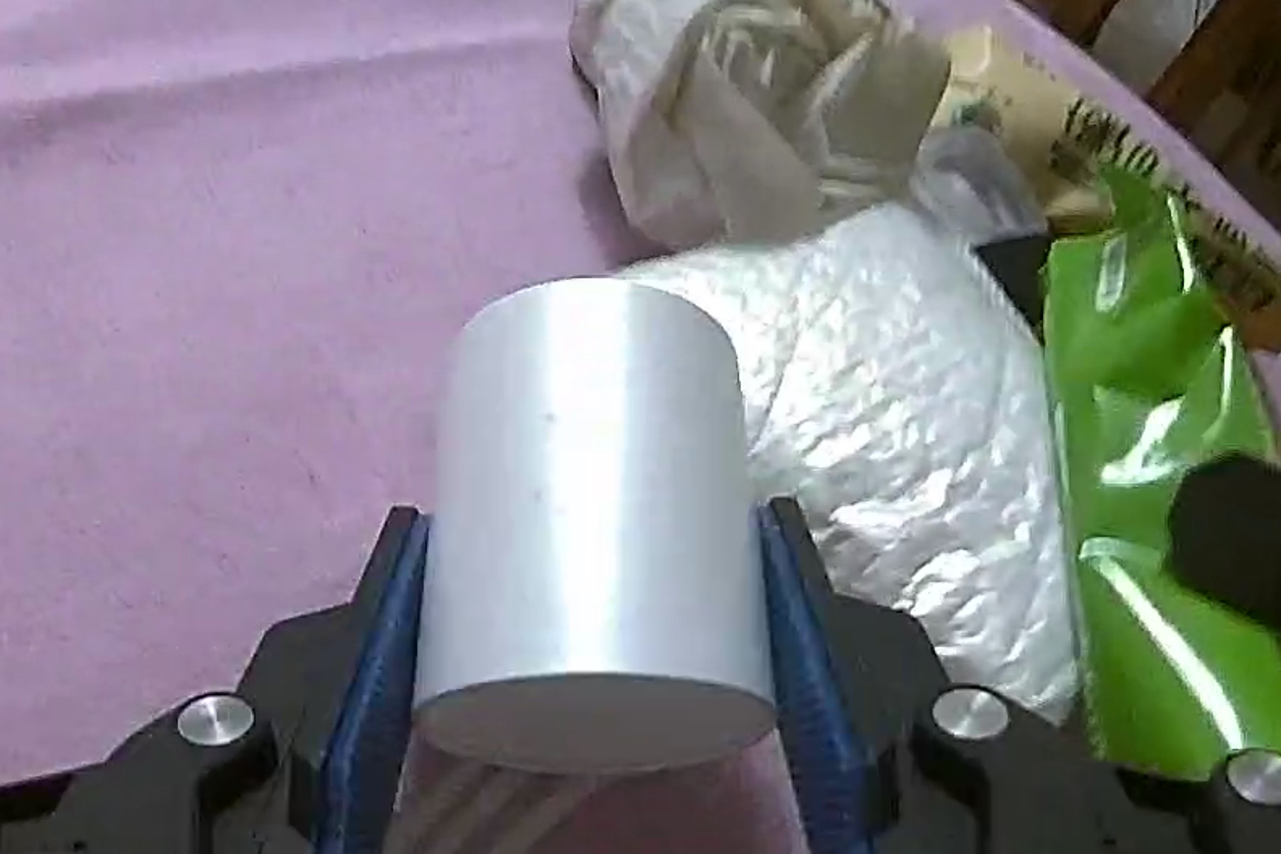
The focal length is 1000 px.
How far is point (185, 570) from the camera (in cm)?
12.5
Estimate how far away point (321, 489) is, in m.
0.137
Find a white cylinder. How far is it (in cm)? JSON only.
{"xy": [596, 634], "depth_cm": 9.1}
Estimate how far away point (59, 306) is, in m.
0.142
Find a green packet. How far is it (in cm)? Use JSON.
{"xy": [1197, 686], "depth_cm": 10.1}
